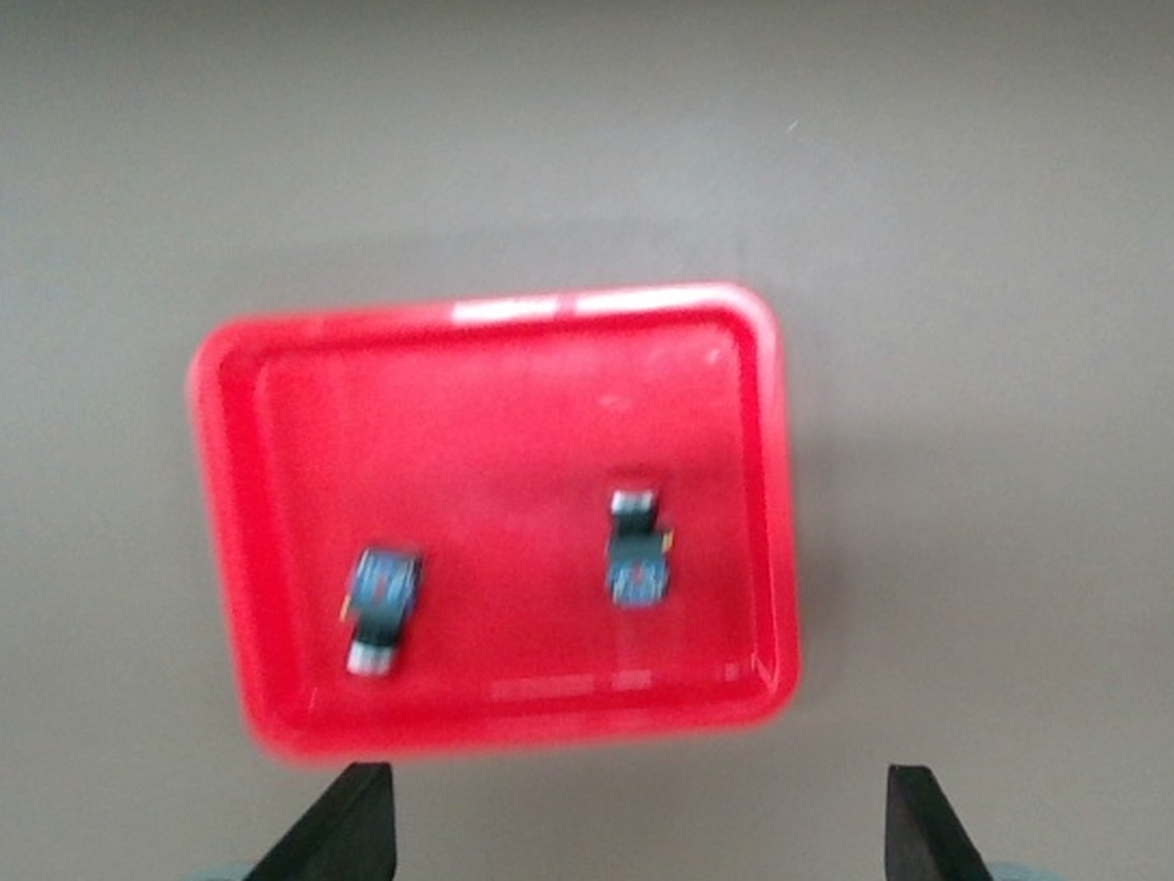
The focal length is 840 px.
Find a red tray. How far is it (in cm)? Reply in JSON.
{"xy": [518, 440], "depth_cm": 50.5}
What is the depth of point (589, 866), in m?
0.548
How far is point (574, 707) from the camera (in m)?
0.515
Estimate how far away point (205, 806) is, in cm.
53.4
